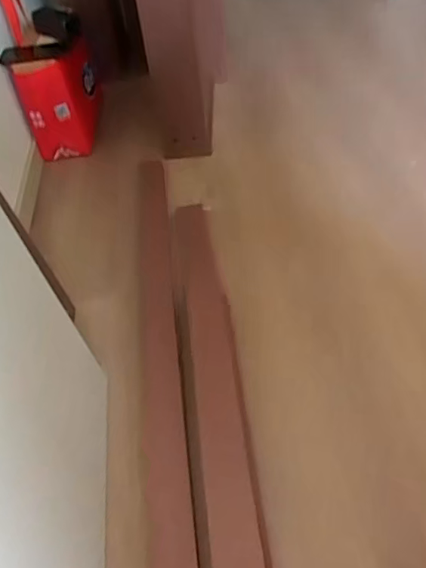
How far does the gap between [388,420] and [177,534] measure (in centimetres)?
35.5

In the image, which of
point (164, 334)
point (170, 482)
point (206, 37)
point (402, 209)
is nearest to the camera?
point (170, 482)

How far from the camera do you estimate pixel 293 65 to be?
4.639 ft

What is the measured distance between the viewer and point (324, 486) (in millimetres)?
696

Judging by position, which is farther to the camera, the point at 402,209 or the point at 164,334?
the point at 402,209

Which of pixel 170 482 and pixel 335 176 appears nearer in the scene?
pixel 170 482

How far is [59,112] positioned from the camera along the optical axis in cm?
137.3

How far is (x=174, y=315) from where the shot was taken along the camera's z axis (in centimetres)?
91.6

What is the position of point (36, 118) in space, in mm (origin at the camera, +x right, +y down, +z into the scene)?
(-493, -461, 1381)

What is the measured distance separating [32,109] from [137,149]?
32.4 cm

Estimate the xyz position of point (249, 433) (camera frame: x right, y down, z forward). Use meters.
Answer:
(0.056, 0.229, 0.745)

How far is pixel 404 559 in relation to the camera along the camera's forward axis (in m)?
0.633

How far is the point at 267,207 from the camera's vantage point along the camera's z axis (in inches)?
62.54

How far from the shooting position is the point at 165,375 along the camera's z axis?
33.03 inches

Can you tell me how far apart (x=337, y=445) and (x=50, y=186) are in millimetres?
1138

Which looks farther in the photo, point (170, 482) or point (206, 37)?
point (206, 37)

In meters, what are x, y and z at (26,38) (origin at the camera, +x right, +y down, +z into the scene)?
(-0.542, -0.712, 1.444)

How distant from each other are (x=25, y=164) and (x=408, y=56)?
113.8cm

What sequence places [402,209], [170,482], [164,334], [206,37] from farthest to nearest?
[402,209]
[206,37]
[164,334]
[170,482]

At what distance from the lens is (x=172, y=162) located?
4.424 ft

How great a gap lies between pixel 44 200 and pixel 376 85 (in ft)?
3.239

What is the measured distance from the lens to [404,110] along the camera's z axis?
1375 millimetres

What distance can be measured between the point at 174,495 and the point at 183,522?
0.130 ft
